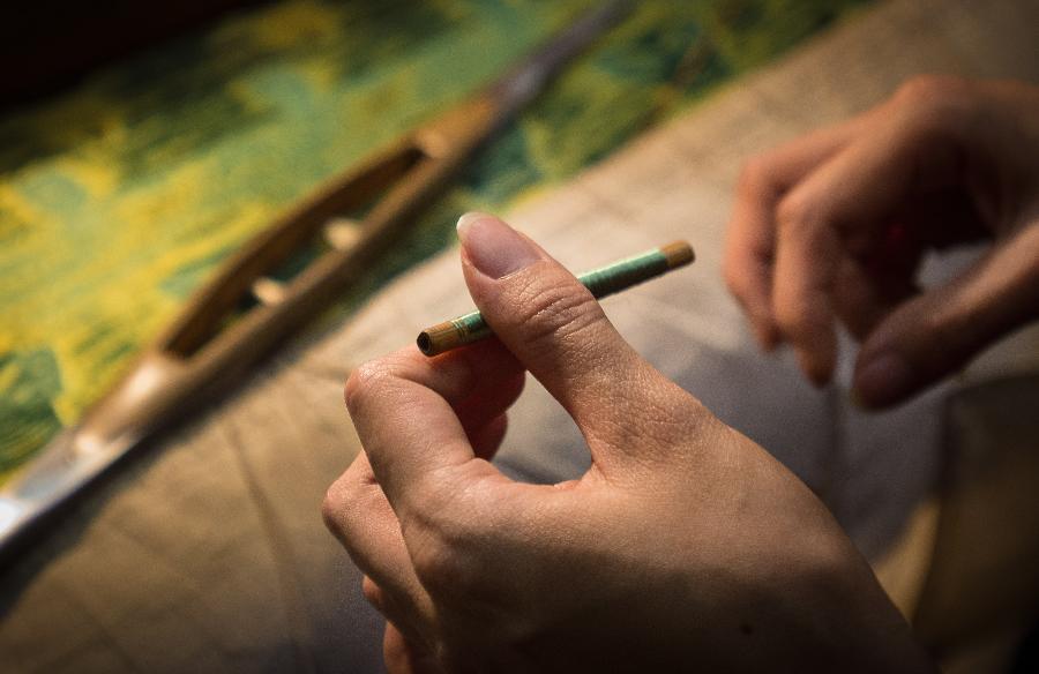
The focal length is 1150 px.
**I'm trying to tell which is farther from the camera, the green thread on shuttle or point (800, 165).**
Point (800, 165) is the farther one.

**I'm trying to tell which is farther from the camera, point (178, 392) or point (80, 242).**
Point (80, 242) is the farther one.

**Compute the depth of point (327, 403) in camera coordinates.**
Maybe 28.3 cm.

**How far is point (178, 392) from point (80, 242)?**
I get 8.5 cm.

